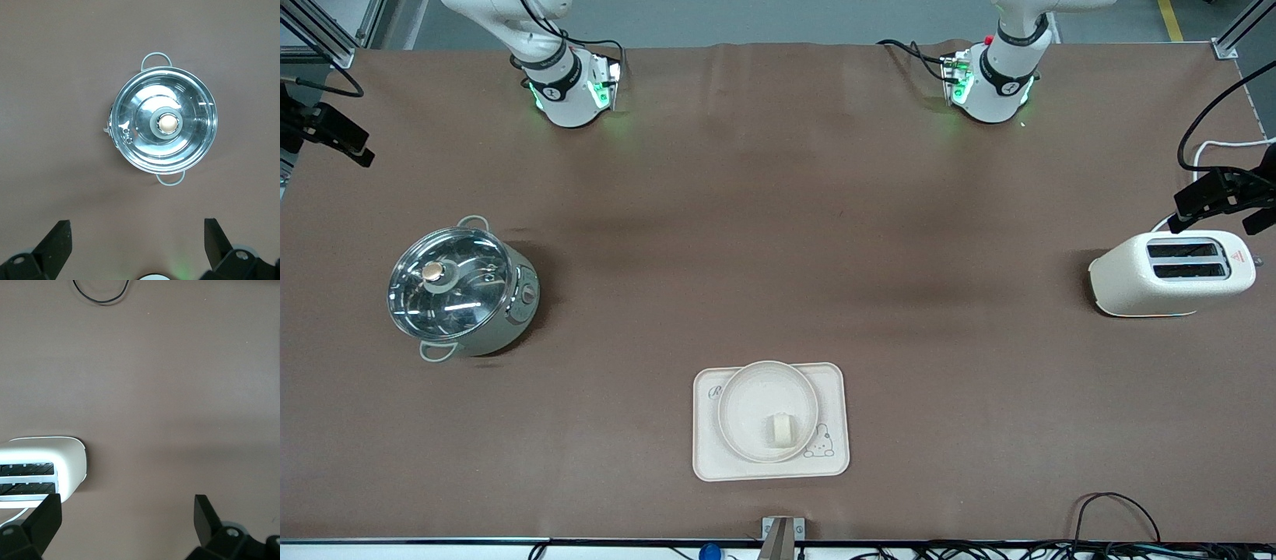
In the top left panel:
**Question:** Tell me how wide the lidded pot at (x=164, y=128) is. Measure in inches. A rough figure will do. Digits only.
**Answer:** 10

